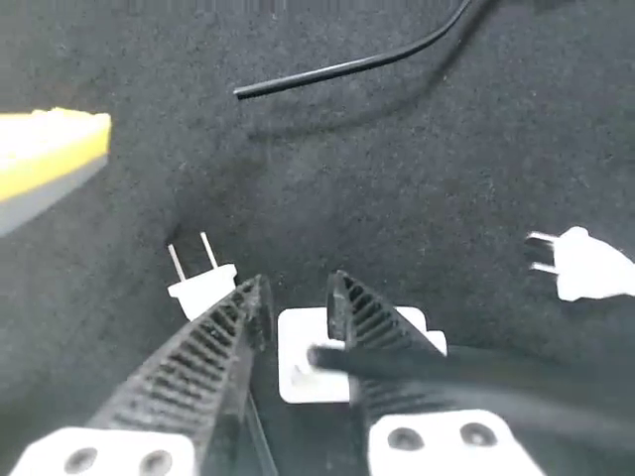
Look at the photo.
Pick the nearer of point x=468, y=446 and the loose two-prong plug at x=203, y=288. The closer one is point x=468, y=446.
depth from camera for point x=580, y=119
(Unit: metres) Approximately 0.17 m.
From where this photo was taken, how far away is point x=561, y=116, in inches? It's 7 in away.
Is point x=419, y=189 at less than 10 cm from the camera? no
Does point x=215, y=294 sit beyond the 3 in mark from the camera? yes
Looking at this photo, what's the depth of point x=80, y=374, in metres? It's 0.17 m away.
